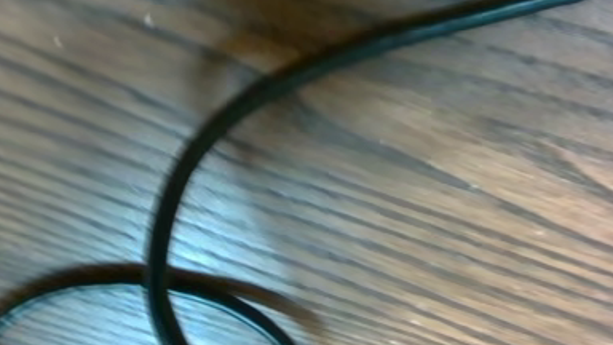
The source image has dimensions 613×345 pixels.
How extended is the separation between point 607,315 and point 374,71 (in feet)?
0.303

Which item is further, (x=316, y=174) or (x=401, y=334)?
(x=401, y=334)

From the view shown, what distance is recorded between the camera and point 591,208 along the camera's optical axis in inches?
5.11

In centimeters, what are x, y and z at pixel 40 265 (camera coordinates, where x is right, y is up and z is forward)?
(-7.0, -2.4, 12.6)

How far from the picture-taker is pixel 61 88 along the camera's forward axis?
0.107 meters

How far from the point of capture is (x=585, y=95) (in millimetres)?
118

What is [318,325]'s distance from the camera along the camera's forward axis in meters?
0.141

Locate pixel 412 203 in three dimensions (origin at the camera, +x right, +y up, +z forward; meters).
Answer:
(0.024, -0.008, 0.126)

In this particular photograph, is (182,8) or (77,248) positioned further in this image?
(77,248)

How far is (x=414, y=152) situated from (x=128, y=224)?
6.9cm

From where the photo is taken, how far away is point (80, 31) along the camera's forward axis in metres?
0.103

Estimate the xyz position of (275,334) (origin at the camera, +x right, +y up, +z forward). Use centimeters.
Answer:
(-0.9, -4.5, 14.0)

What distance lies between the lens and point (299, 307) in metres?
0.137

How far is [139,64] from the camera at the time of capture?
0.350 ft

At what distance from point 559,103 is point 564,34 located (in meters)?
0.014

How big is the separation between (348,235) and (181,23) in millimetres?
62

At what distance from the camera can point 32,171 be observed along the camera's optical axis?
0.377ft

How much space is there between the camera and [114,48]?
105 millimetres

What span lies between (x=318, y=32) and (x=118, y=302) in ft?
0.283
